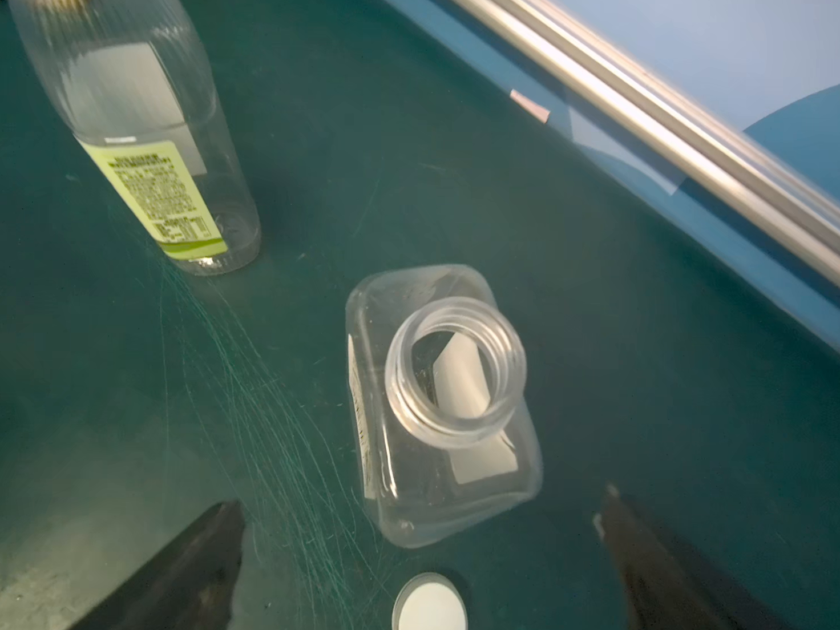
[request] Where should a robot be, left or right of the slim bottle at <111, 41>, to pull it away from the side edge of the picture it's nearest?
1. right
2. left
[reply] 1.
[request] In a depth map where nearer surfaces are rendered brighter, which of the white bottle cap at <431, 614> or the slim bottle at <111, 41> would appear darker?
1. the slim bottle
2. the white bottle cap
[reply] 2.
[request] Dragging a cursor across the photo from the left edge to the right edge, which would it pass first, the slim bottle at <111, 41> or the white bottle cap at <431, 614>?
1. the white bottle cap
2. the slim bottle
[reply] 2.
